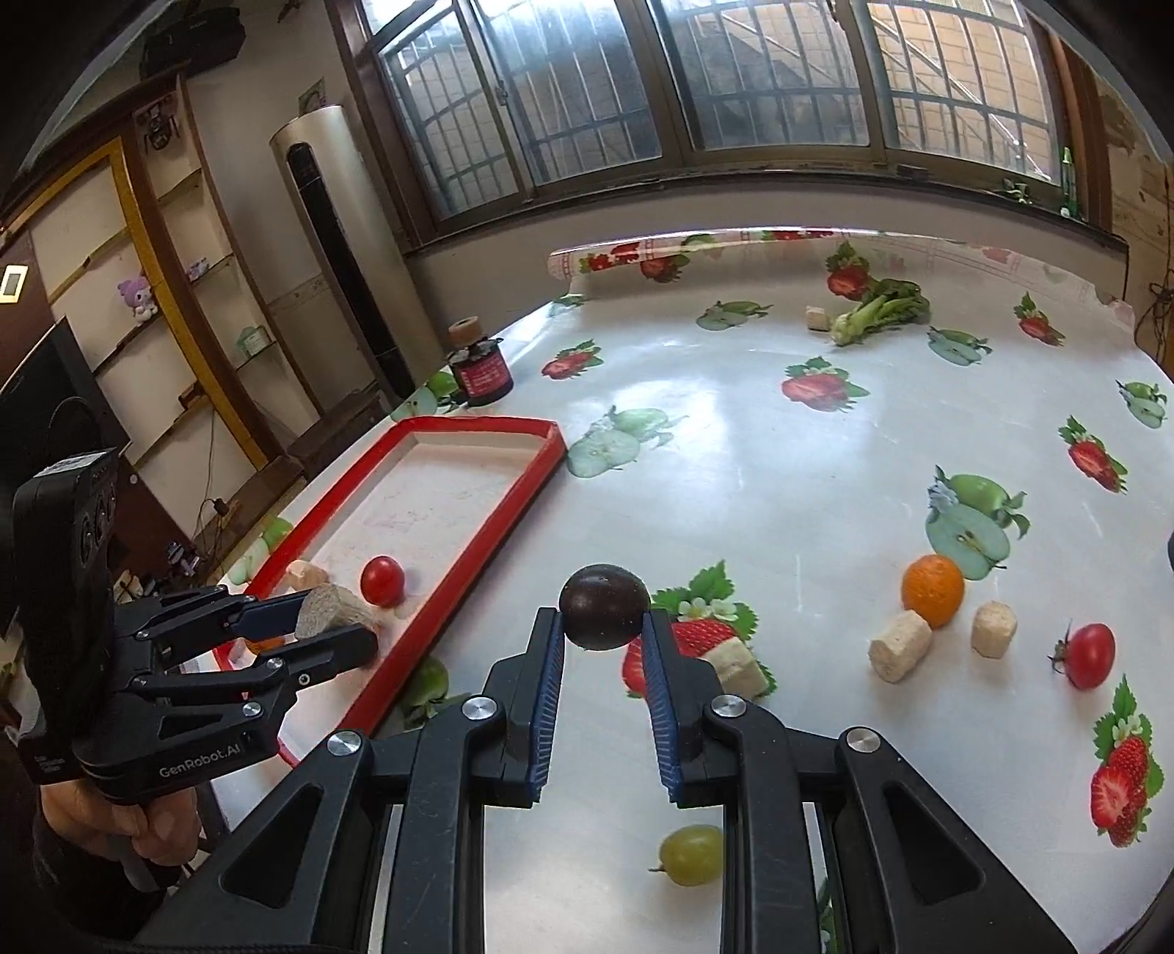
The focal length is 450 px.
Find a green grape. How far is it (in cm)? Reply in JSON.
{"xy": [690, 853], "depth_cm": 12.5}
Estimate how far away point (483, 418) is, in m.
0.378
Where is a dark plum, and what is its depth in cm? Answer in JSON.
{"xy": [604, 604], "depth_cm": 12.1}
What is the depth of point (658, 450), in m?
0.330
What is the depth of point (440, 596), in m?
0.246
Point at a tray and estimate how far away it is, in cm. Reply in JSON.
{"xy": [507, 523], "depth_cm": 29.6}
